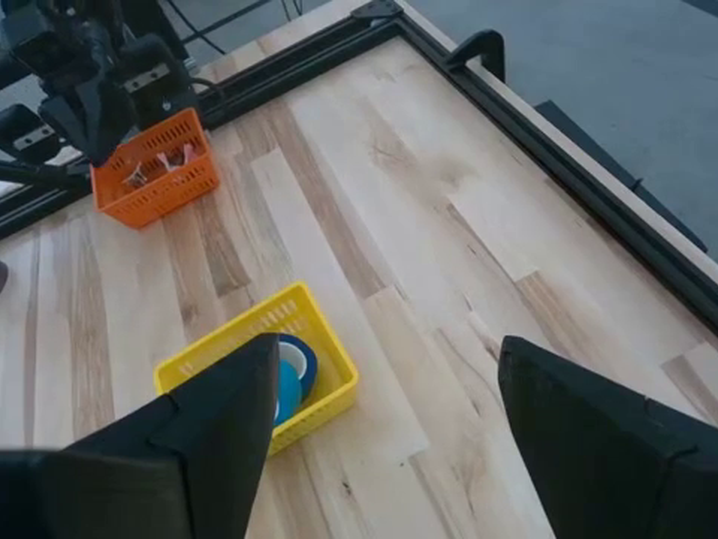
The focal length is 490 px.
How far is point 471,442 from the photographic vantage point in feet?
1.212

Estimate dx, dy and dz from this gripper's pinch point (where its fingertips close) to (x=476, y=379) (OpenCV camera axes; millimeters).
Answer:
(88, 70, 286)

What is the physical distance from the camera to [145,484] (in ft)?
0.163

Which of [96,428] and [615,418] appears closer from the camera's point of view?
[615,418]

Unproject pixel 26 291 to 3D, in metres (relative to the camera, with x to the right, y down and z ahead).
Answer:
(-0.424, 0.028, 0.600)

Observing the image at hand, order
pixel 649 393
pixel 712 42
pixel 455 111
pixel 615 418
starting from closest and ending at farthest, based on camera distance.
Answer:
pixel 615 418 → pixel 649 393 → pixel 455 111 → pixel 712 42

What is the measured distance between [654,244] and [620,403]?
391 millimetres

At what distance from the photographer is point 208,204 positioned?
0.600 m

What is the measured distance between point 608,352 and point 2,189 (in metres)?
0.842

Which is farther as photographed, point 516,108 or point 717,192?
point 717,192

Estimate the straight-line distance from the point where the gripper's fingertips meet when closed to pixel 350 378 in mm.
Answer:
277

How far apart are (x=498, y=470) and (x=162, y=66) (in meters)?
0.458

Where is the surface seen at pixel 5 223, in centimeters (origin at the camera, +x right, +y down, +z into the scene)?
(-50.0, -6.5, 66.5)

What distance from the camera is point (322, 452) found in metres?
0.394

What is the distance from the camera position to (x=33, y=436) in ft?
1.555

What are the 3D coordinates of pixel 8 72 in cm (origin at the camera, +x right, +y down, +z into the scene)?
(-68.7, -38.5, 92.2)

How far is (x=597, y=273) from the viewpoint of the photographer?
420mm

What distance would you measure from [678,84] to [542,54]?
1.591 feet

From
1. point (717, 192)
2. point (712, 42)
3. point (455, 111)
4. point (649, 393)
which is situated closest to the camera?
point (649, 393)

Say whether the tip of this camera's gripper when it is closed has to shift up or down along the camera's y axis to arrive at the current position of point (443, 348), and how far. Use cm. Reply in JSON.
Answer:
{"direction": "down", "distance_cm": 4.8}

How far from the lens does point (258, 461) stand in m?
0.090

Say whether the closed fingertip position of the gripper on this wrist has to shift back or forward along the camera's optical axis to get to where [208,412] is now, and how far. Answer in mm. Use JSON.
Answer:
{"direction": "back", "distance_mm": 41}

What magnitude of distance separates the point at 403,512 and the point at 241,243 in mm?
329

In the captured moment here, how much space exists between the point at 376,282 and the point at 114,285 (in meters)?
0.321

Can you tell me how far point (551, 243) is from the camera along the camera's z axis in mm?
447

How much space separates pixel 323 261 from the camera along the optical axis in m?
0.504
